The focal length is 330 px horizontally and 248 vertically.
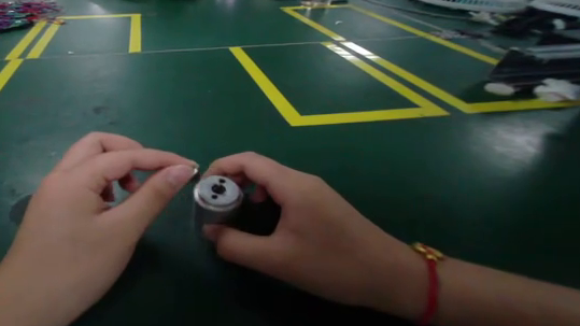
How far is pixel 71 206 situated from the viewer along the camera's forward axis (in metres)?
0.16

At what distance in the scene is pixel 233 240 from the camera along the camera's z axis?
228 mm

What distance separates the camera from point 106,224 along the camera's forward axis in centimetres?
16.5

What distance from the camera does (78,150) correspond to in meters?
0.19

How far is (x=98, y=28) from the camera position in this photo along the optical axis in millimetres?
537

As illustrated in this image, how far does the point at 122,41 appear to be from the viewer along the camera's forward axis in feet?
1.66

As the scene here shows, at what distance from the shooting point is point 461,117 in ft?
1.54

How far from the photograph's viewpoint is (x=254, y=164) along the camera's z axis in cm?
23.5

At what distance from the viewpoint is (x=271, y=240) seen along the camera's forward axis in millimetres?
225
